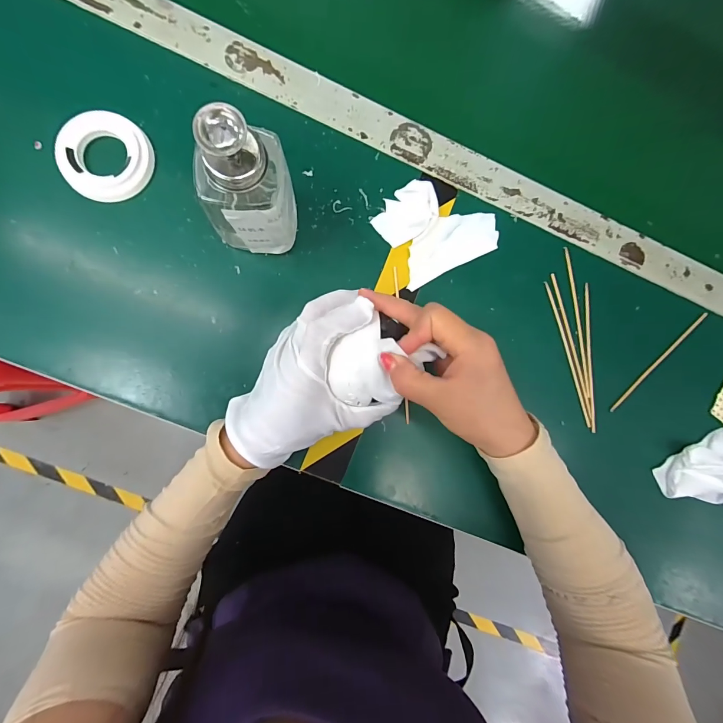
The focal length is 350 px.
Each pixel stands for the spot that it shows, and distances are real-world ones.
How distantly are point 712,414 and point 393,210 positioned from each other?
393 millimetres

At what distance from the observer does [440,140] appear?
1.082 feet

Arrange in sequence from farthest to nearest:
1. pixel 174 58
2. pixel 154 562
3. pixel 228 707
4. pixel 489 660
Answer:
1. pixel 489 660
2. pixel 174 58
3. pixel 154 562
4. pixel 228 707

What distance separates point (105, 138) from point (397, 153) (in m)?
0.257

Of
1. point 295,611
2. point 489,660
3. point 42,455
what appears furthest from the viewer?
point 489,660

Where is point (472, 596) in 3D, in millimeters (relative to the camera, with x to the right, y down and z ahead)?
(387, 819, 1203)

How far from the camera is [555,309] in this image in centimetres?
33.7

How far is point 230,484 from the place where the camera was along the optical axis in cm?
25.8

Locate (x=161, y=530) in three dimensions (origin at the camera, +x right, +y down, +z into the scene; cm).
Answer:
(-15.5, 13.1, 26.7)

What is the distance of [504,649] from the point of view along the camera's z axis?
109.7 centimetres

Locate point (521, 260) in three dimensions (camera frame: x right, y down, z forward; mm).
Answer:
(155, -97, 335)

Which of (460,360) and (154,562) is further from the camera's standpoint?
(154,562)

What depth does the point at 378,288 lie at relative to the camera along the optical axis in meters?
0.317

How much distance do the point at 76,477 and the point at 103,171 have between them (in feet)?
3.507

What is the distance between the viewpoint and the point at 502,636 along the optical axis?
1123mm

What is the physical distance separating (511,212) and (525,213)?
1.4 centimetres

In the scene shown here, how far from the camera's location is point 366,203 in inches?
12.53

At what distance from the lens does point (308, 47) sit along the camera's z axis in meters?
0.874

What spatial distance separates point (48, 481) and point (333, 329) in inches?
48.99

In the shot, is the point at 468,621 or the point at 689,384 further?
the point at 468,621

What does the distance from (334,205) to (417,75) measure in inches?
31.62

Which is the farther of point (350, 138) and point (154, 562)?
point (350, 138)

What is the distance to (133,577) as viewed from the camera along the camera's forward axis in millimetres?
262
